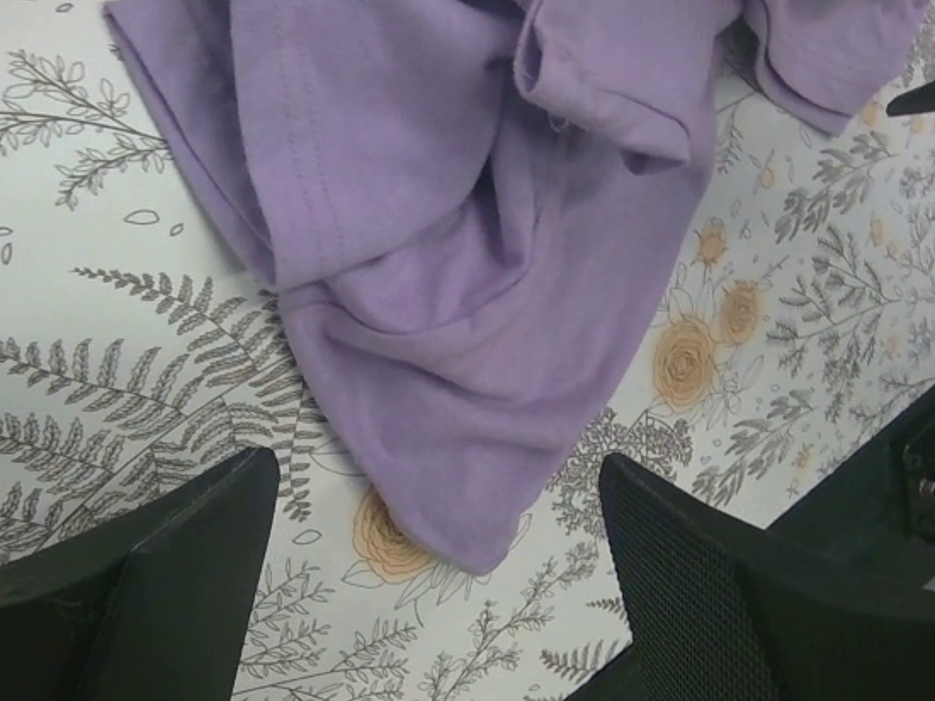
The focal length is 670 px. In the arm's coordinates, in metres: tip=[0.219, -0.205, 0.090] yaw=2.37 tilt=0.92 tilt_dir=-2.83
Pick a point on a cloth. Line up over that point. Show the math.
Cloth: pixel (458, 159)
Going straight down, the gripper lands at: (312, 420)
Error right in the image ≈ 0.029 m
Error up in the image ≈ 0.077 m
Image right, in the arm's axes = (cos(yaw), sin(yaw)) = (cos(2.37), sin(2.37)) = (-0.717, 0.697)
Image up, in the arm's axes = (-sin(yaw), cos(yaw)) = (-0.697, -0.717)
Move = error right × image right + error up × image up = 0.029 × (-0.717, 0.697) + 0.077 × (-0.697, -0.717) = (-0.074, -0.035) m
Target = tip + move = (0.219, -0.205) + (-0.074, -0.035) = (0.145, -0.240) m
Distance to move = √((-0.074)² + (-0.035)²) = 0.082 m
Lined up before the move (within 0.02 m)? 0.082 ≥ 0.02, so no
